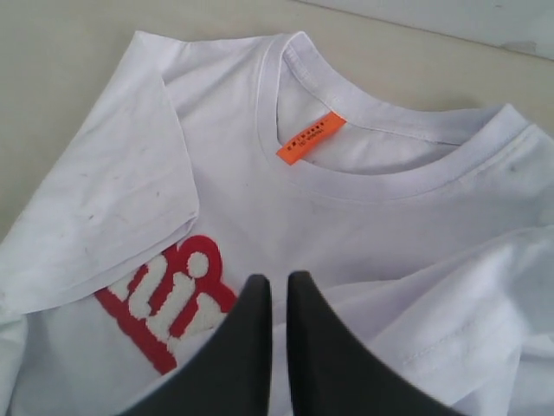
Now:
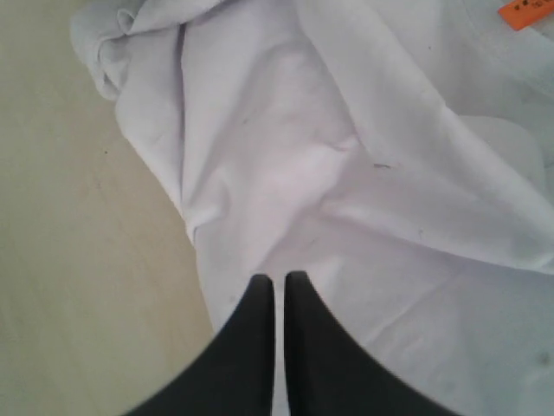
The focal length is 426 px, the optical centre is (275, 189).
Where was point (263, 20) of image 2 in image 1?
[119, 185]
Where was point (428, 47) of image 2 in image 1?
[242, 184]
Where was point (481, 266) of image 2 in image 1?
hidden
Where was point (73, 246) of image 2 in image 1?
out of view
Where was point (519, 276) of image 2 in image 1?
hidden
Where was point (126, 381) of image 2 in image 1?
out of view
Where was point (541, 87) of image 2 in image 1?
[319, 199]
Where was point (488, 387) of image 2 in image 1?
out of view
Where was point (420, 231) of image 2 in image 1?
hidden
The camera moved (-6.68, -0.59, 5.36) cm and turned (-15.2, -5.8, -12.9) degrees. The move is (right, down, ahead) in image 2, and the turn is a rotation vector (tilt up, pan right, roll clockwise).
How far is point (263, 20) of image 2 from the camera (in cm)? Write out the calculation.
In image 1: (119, 185)
Lens distortion: small
Corrected for the turn = (119, 185) rotated by (15.2, 5.8, 12.9) degrees = (178, 41)
Shift in x = 178 - 263 = -85 px
Pixels from centre = 178 - 275 = -97 px
Depth = (focal length * move right - pixels from centre * move ahead) / shift = (426 * (-6.68) - (-97) * 5.36) / (-85) = (-2845.68 - (-519.92)) / (-85) = -2325.76 / (-85) = 27.4 cm
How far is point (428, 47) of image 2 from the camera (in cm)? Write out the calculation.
In image 1: (242, 184)
Lens distortion: small
Corrected for the turn = (242, 184) rotated by (15.2, 5.8, 12.9) degrees = (300, 66)
Shift in x = 300 - 428 = -128 px
Pixels from centre = 300 - 275 = 25 px
Depth = (focal length * move right - pixels from centre * move ahead) / shift = (426 * (-6.68) - 25 * 5.36) / (-128) = (-2845.68 - 134) / (-128) = -2979.68 / (-128) = 23.3 cm
